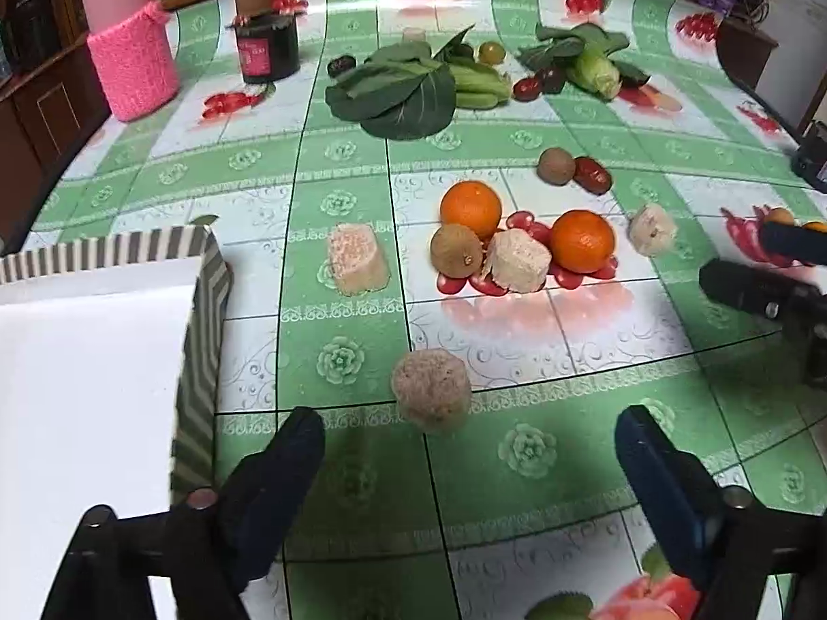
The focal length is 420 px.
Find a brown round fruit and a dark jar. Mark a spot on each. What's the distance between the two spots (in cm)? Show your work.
Brown round fruit: pixel (456, 248), depth ≈ 18.7 cm
Dark jar: pixel (268, 45), depth ≈ 28.3 cm
Gap across the image ≈ 25.6 cm
Depth gap = 28.3 - 18.7 = 9.6 cm
Distance = √(gap across the image² + depth gap²) = √(25.6² + 9.6²) = 27.3 cm
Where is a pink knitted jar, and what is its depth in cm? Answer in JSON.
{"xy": [146, 51], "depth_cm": 23.8}
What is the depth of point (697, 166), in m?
0.294
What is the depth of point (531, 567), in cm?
12.5
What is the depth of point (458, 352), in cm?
17.5
